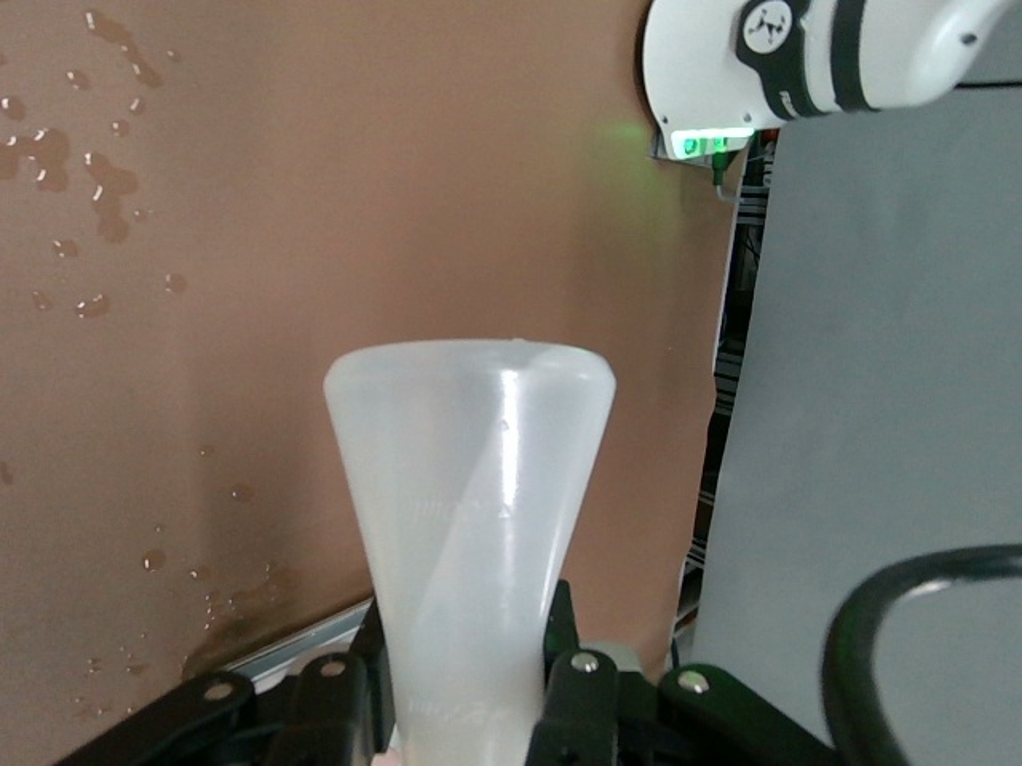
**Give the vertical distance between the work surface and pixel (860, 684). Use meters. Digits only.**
0.349

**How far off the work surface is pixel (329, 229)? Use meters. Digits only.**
0.000

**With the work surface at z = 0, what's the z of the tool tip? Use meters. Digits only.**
0.269

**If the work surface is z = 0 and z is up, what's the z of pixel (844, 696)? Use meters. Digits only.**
0.348

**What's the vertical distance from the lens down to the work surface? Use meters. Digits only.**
0.373

